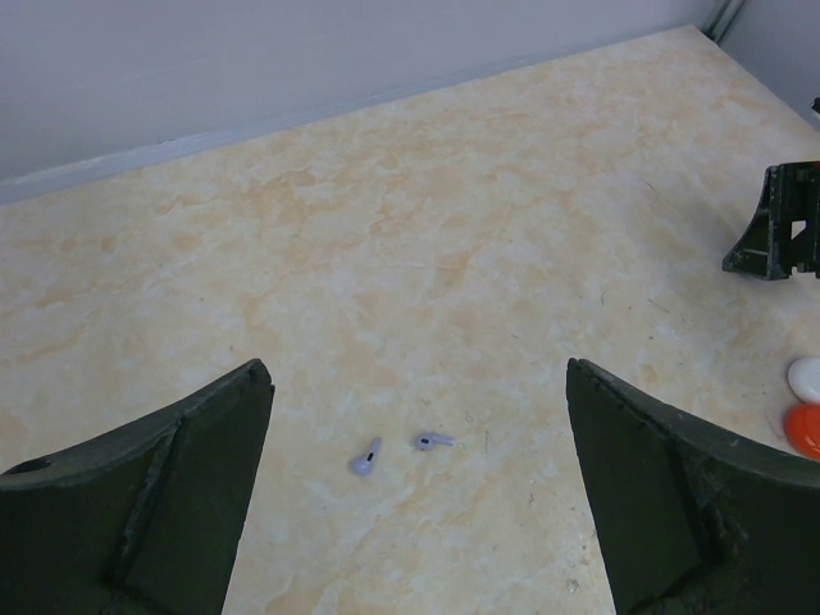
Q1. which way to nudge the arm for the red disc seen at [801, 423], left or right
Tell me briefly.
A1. My answer: right.

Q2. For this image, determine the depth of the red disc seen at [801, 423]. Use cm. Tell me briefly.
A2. 42.4 cm.

